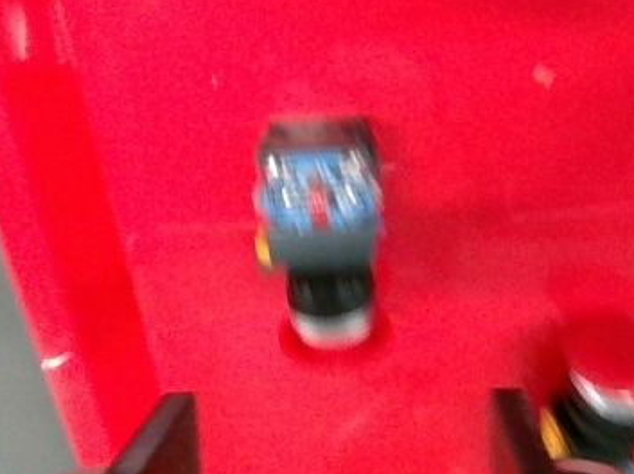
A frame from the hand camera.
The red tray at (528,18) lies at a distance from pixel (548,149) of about 45 millimetres.
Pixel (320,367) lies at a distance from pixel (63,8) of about 158 millimetres.
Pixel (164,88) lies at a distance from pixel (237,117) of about 24 millimetres.
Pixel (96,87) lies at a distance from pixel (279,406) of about 145 millimetres.
